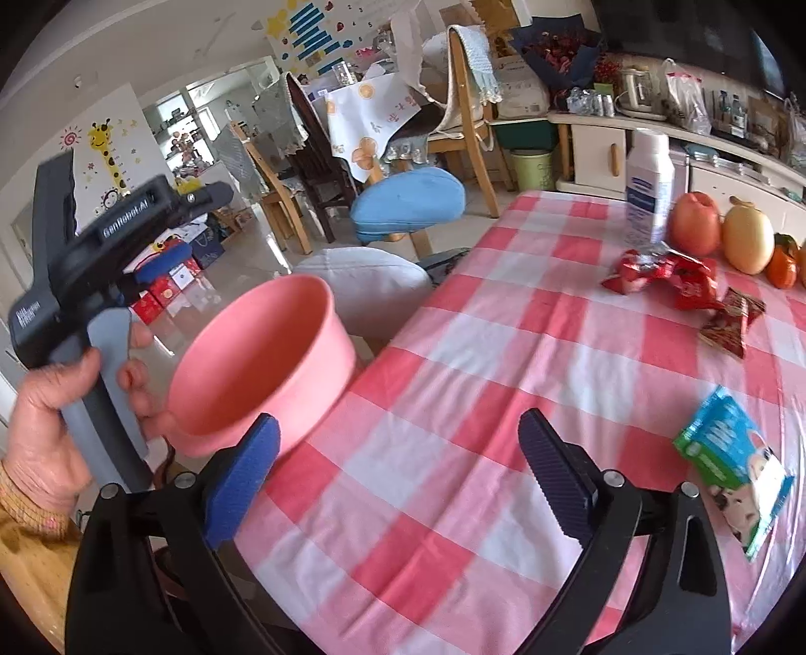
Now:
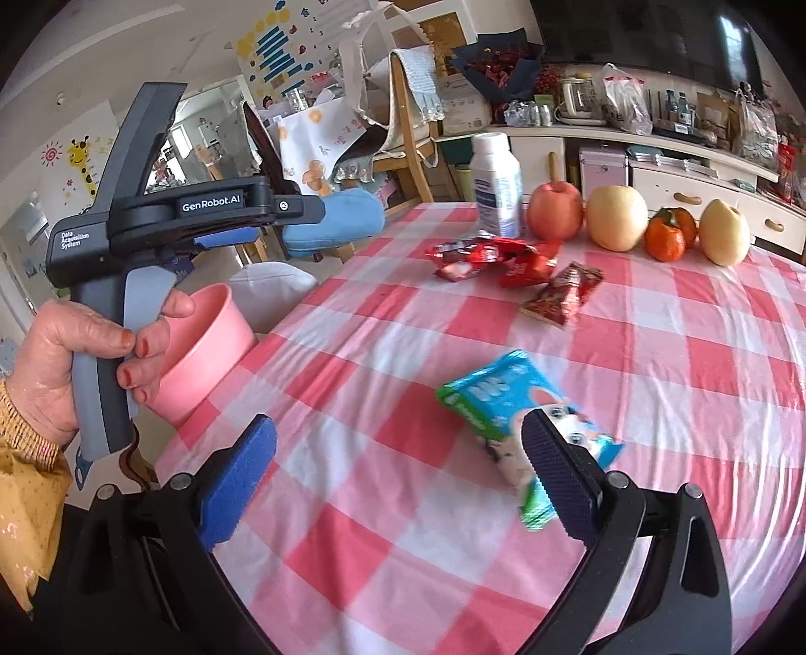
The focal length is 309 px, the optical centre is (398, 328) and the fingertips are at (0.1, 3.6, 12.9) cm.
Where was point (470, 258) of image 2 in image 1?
[657, 273]
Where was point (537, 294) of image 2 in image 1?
[710, 320]
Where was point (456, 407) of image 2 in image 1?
[699, 458]
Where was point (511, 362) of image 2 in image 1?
[721, 402]
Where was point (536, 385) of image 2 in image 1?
[750, 428]
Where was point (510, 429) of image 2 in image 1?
[749, 478]
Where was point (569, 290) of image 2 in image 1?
[742, 320]
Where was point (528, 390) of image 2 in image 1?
[747, 434]
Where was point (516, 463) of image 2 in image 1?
[746, 508]
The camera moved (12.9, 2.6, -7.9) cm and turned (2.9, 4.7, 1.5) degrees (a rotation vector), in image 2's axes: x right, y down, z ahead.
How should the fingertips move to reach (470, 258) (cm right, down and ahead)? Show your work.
Same point in image 1: (657, 273)
Lens distortion: too large to triangulate
Depth by eye ≈ 28.3 cm
Right of the camera ≈ 6.8 cm
Down from the camera ≈ -6.7 cm
From the fingertips = (right, down, depth) - fingertips = (6.8, -6.7, 28.3) - (0.1, 3.6, 12.9) = (6.7, -10.3, 15.4) cm
Between the fingers? no
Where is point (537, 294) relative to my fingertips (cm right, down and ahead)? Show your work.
Same point in image 1: (710, 320)
Lens distortion: too large to triangulate
Depth by eye ≈ 26.4 cm
Right of the camera ≈ 12.9 cm
Down from the camera ≈ -3.2 cm
From the fingertips = (right, down, depth) - fingertips = (12.9, -3.2, 26.4) - (0.1, 3.6, 12.9) = (12.8, -6.8, 13.5) cm
Between the fingers? no
